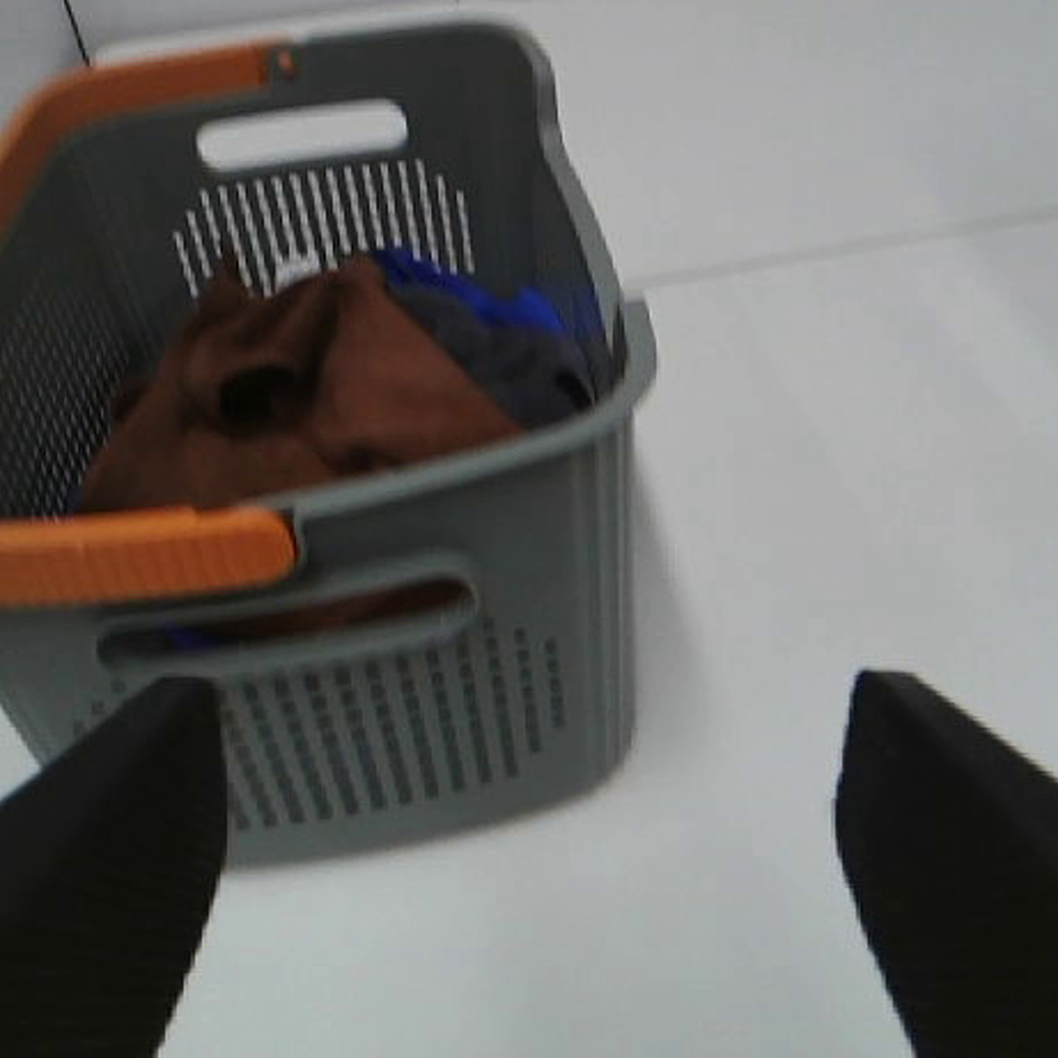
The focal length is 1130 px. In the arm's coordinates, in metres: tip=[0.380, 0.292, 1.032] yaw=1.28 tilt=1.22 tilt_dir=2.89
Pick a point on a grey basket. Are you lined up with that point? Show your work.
Grey basket: pixel (473, 712)
Going straight down, the gripper lands: below the picture
Error right in the picture ~ -0.037 m
Error up in the picture ~ 0.179 m
Picture right, in the arm's axes = (cos(yaw), sin(yaw)) = (cos(1.28), sin(1.28)) = (0.287, 0.958)
Picture up, in the arm's axes = (-sin(yaw), cos(yaw)) = (-0.958, 0.287)
Move = error right * picture right + error up * picture up = -0.037 * (0.287, 0.958) + 0.179 * (-0.958, 0.287) = (-0.182, 0.016) m
New position = tip + move = (0.380, 0.292) + (-0.182, 0.016) = (0.198, 0.308) m
Length of the move = sqrt((-0.182)**2 + 0.016**2) = 0.183 m
Lined up (within 0.02 m)? 0.183 >= 0.02, so no
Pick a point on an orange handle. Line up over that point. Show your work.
Orange handle: pixel (131, 554)
Going straight down, the gripper lands: below the picture
Error right in the picture ~ -0.124 m
Error up in the picture ~ 0.159 m
Picture right, in the arm's axes = (cos(yaw), sin(yaw)) = (cos(1.28), sin(1.28)) = (0.287, 0.958)
Picture up, in the arm's axes = (-sin(yaw), cos(yaw)) = (-0.958, 0.287)
Move = error right * picture right + error up * picture up = -0.124 * (0.287, 0.958) + 0.159 * (-0.958, 0.287) = (-0.188, -0.073) m
New position = tip + move = (0.380, 0.292) + (-0.188, -0.073) = (0.192, 0.219) m
Length of the move = sqrt((-0.188)**2 + (-0.073)**2) = 0.202 m
Lined up already (within 0.02 m)? 0.202 >= 0.02, so no
